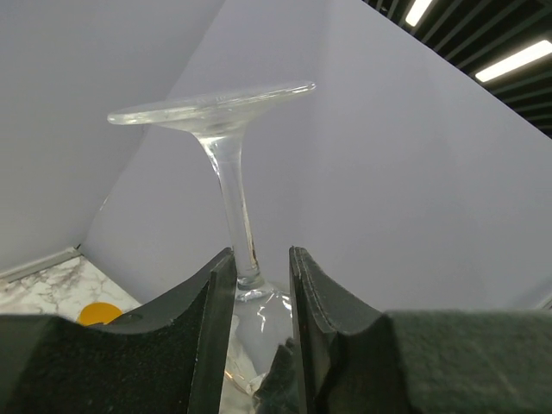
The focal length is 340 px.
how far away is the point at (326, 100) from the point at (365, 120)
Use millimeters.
approximately 97 mm
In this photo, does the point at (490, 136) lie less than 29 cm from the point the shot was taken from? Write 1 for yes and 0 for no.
0
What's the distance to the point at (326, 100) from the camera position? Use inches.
approximately 29.8 in
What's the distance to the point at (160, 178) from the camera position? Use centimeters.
approximately 90.3 cm
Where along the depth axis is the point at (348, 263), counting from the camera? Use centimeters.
approximately 82.1 cm
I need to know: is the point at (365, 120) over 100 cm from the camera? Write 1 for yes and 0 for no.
0
